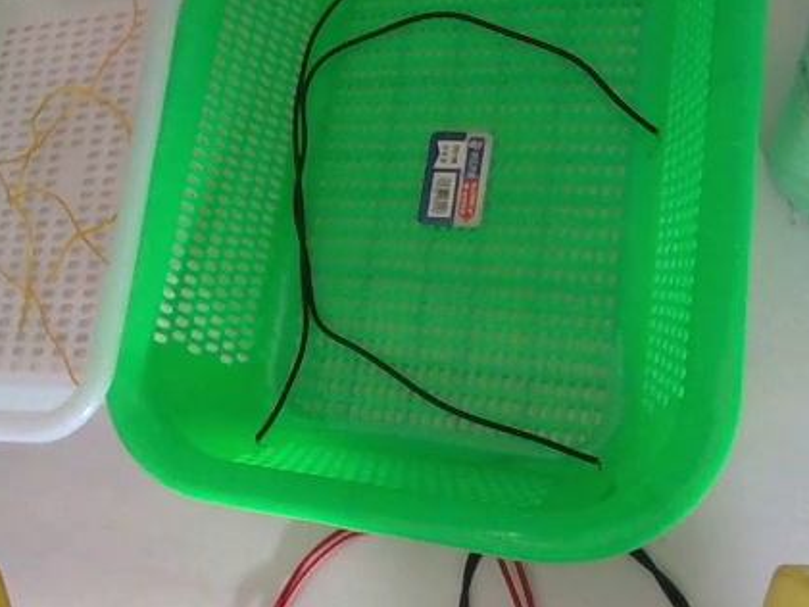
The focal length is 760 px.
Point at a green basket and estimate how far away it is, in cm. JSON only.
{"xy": [581, 321], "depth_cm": 37.6}
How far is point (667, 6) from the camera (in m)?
0.390
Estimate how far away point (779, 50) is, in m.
0.380
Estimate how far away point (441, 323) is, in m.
0.397
